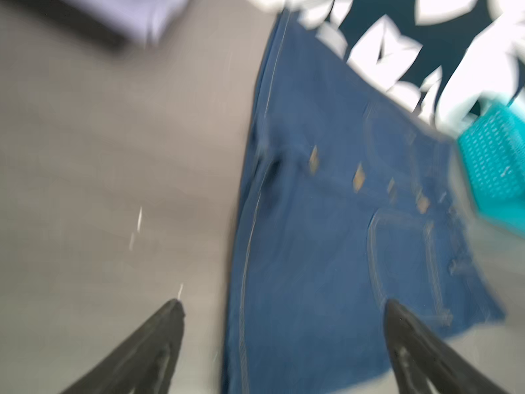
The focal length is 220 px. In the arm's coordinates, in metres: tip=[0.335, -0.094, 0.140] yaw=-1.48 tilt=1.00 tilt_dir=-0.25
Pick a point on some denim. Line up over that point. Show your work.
Denim: at (315, 254)
Where the gripper would land: (211, 310)
Error right in the picture ≈ 0.112 m
Error up in the picture ≈ 0.051 m
Picture right, in the arm's axes = (cos(yaw), sin(yaw)) = (cos(-1.48), sin(-1.48)) = (0.091, -0.996)
Picture up, in the arm's axes = (-sin(yaw), cos(yaw)) = (0.996, 0.091)
Move = error right · picture right + error up · picture up = 0.112 · (0.091, -0.996) + 0.051 · (0.996, 0.091) = (0.061, -0.107) m
New position = tip + move = (0.335, -0.094) + (0.061, -0.107) = (0.396, -0.201) m
Length of the move = √(0.061² + (-0.107)²) = 0.123 m
Lined up before the move (within 0.02 m)? 0.123 ≥ 0.02, so no
